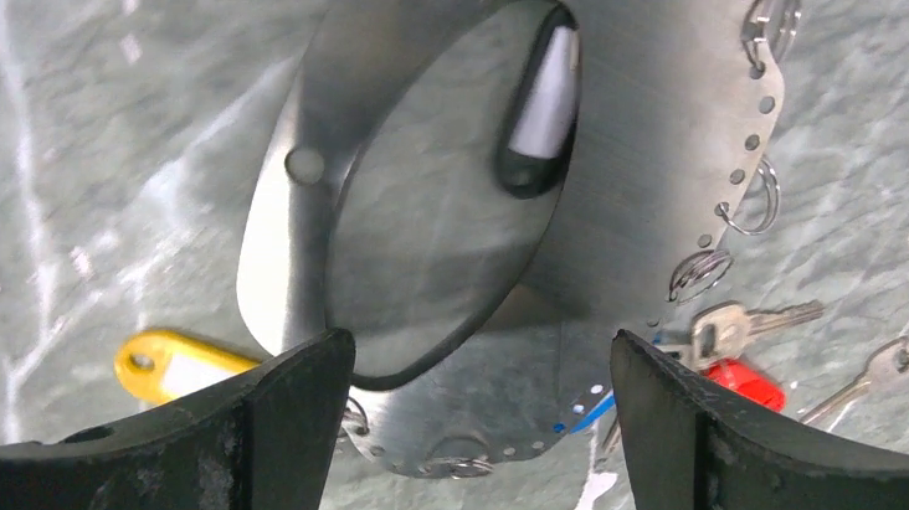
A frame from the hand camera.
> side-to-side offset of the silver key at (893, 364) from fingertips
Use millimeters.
Right by 167 millimeters
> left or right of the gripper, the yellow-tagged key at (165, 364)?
Left
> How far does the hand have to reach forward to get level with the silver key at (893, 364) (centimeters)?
2.9 centimeters
